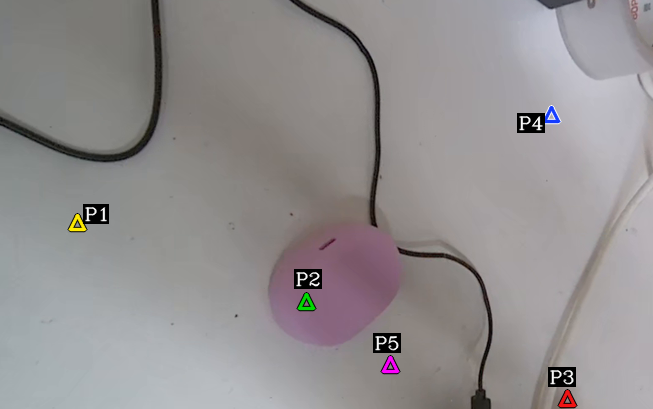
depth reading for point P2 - 23.5 cm
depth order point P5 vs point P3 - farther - point P3
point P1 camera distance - 22.1 cm
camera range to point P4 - 35.1 cm
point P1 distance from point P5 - 14.8 cm
